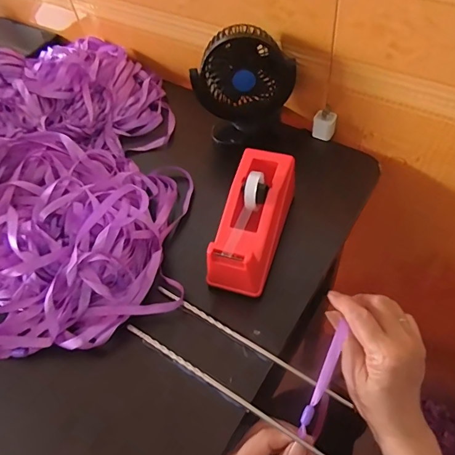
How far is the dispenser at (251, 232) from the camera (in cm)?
43.5
